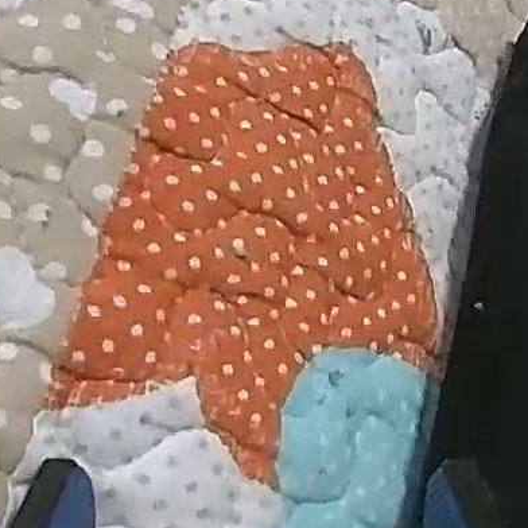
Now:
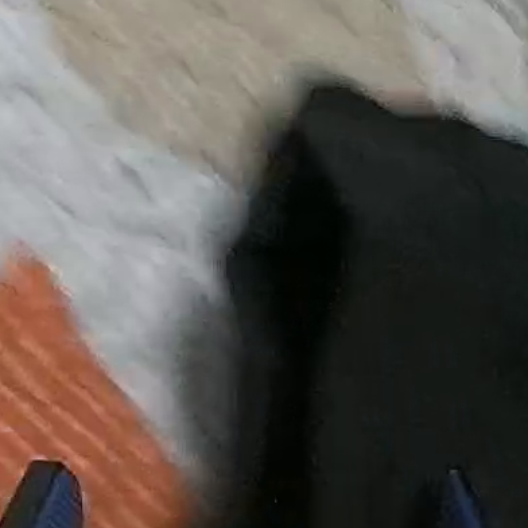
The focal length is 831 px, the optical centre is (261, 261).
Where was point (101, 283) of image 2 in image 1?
[397, 96]
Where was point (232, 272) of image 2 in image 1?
[481, 142]
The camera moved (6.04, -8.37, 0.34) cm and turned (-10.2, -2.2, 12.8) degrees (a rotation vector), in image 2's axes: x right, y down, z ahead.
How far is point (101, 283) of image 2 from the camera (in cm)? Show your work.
Same point in image 1: (397, 96)
Lens distortion: small
Corrected for the turn = (397, 96) rotated by (10.2, 2.2, -12.8) degrees = (379, -98)
Shift in y = -98 - 283 = -381 px
Pixels from centre = -98 - 261 = -359 px
Depth = (focal length * move down - pixels from centre * move ahead) / shift = (831 * (-8.37) - (-359) * 0.34) / (-381) = (-6955.47 - (-122.06)) / (-381) = -6833.41 / (-381) = 17.9 cm
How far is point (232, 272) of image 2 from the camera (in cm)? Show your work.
Same point in image 1: (481, 142)
Lens distortion: too large to triangulate
Estimated depth ≈ 19.7 cm
